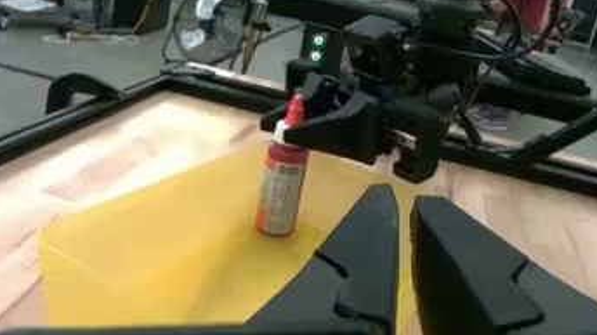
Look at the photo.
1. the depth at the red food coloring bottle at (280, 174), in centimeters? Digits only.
48.1
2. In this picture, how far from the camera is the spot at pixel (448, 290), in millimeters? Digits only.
79
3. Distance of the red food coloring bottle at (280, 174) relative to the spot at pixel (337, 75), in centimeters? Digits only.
9.7
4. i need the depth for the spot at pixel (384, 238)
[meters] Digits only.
0.082
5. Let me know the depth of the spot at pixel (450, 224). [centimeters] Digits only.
8.6
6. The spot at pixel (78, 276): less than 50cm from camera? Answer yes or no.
Yes
